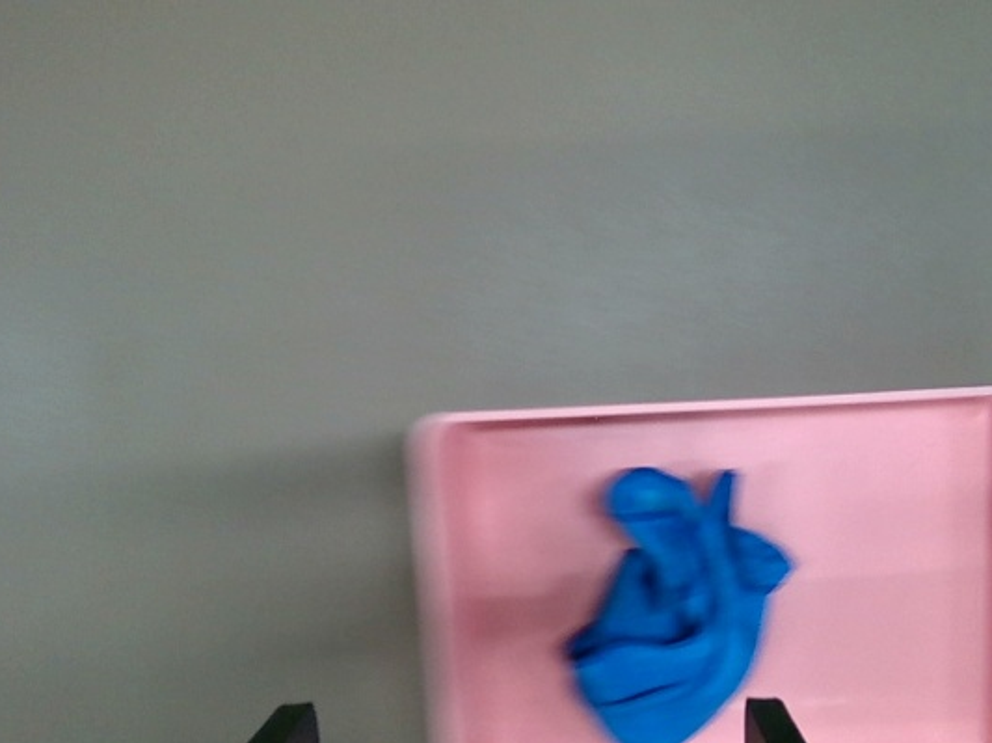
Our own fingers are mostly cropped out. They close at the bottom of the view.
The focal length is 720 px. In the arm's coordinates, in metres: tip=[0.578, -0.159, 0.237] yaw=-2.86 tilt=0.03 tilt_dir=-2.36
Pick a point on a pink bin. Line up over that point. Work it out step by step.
Pink bin: pixel (950, 647)
Going straight down, the gripper lands at: (544, 512)
Offset right in the image ≈ 0.240 m
Offset up in the image ≈ -0.086 m
Image right, in the arm's axes = (cos(yaw), sin(yaw)) = (cos(-2.86), sin(-2.86)) = (-0.961, -0.278)
Image up, in the arm's axes = (-sin(yaw), cos(yaw)) = (0.278, -0.961)
Move = offset right × image right + offset up × image up = 0.240 × (-0.961, -0.278) + (-0.086) × (0.278, -0.961) = (-0.255, 0.016) m
Target = tip + move = (0.578, -0.159) + (-0.255, 0.016) = (0.323, -0.143) m
Distance to move = √((-0.255)² + 0.016²) = 0.256 m
Lined up to begin with (within 0.02 m)? 0.256 ≥ 0.02, so no
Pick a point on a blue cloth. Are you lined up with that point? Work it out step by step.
Blue cloth: pixel (669, 647)
Going straight down, the gripper lands at: (544, 512)
Offset right in the image ≈ 0.066 m
Offset up in the image ≈ -0.067 m
Image right, in the arm's axes = (cos(yaw), sin(yaw)) = (cos(-2.86), sin(-2.86)) = (-0.961, -0.278)
Image up, in the arm's axes = (-sin(yaw), cos(yaw)) = (0.278, -0.961)
Move = offset right × image right + offset up × image up = 0.066 × (-0.961, -0.278) + (-0.067) × (0.278, -0.961) = (-0.082, 0.046) m
Target = tip + move = (0.578, -0.159) + (-0.082, 0.046) = (0.496, -0.113) m
Distance to move = √((-0.082)² + 0.046²) = 0.094 m
Lined up (within 0.02 m)? 0.094 ≥ 0.02, so no
